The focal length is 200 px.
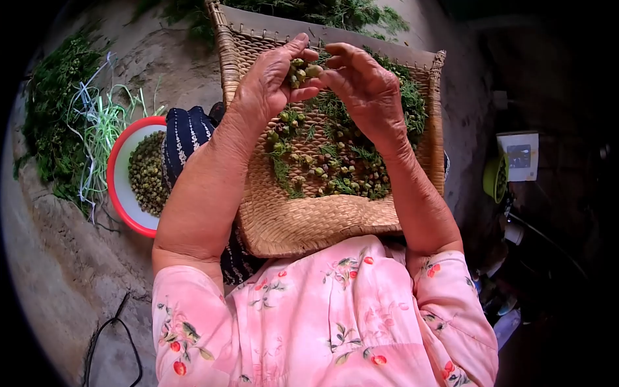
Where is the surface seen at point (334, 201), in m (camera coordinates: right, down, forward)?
(0.049, 0.015, 0.385)

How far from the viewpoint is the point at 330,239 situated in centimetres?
31.4

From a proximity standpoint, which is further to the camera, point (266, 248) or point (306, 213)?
point (306, 213)

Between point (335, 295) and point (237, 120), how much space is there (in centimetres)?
23.5

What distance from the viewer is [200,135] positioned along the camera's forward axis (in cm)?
21.1

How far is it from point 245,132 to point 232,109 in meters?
0.029

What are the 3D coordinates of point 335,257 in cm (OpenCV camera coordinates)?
(3.7, 8.9, 27.2)

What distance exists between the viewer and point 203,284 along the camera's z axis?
0.176 m

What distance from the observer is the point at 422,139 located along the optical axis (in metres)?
0.378

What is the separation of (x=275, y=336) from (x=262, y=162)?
0.268 meters

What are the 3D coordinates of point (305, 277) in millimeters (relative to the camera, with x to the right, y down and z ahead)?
(-5, 104, 235)

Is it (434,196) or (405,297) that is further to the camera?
(434,196)

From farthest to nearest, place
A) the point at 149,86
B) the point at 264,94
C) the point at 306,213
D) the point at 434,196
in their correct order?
the point at 149,86 → the point at 306,213 → the point at 434,196 → the point at 264,94

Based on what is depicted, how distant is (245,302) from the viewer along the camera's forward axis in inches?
8.40

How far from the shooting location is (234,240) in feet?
0.887

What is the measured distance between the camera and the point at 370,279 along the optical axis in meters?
0.227

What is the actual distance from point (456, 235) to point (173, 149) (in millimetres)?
394

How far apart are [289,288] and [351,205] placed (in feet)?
0.666

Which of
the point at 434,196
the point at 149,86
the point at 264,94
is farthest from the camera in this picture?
the point at 149,86

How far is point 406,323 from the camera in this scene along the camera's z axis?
6.42 inches

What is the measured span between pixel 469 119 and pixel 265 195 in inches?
64.27

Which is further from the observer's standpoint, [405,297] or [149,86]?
[149,86]

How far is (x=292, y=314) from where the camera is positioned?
19.1 centimetres
